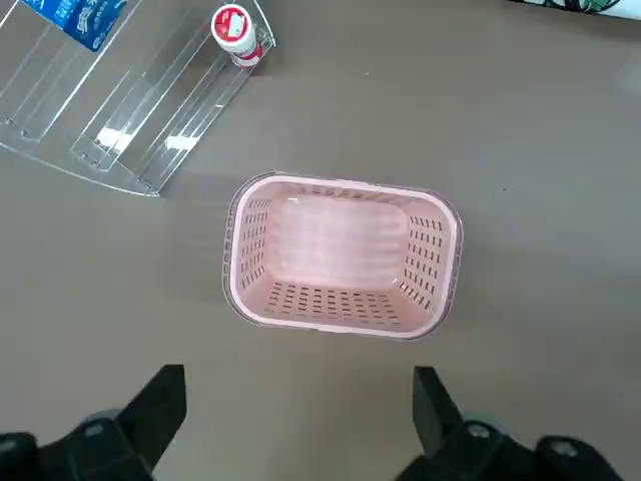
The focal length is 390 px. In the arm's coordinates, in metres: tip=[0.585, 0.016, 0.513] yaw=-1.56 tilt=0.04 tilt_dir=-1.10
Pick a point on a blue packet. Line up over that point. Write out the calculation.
Blue packet: pixel (82, 15)
Where the gripper would land: (311, 243)
Error right in the picture: about -0.226 m
Error up in the picture: about 0.255 m
Picture right, in the arm's axes = (cos(yaw), sin(yaw)) = (cos(-1.56), sin(-1.56)) = (0.011, -1.000)
Picture up, in the arm's axes = (-sin(yaw), cos(yaw)) = (1.000, 0.011)
Move = error right * picture right + error up * picture up = -0.226 * (0.011, -1.000) + 0.255 * (1.000, 0.011) = (0.253, 0.229) m
Target = tip + move = (0.585, 0.016) + (0.253, 0.229) = (0.838, 0.245) m
Distance to move = sqrt(0.253^2 + 0.229^2) = 0.341 m
Lined up before the move (within 0.02 m)? 0.341 >= 0.02, so no
